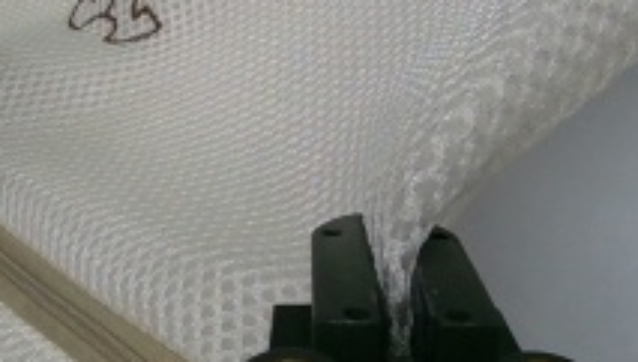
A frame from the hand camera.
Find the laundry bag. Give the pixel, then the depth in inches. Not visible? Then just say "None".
column 139, row 115, 8 inches

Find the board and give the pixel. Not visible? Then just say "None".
None

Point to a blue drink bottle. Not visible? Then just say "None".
None

